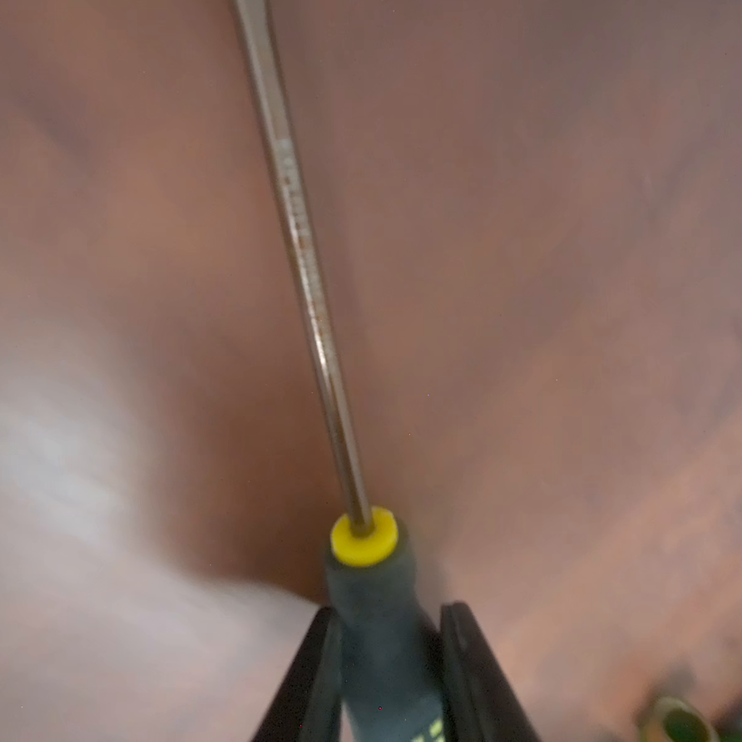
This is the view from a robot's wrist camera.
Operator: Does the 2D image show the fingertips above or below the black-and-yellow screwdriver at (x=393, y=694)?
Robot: Above.
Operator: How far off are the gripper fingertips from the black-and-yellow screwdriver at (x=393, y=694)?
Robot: Approximately 0.6 in.
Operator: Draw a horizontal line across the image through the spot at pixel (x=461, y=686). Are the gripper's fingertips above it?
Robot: Yes.
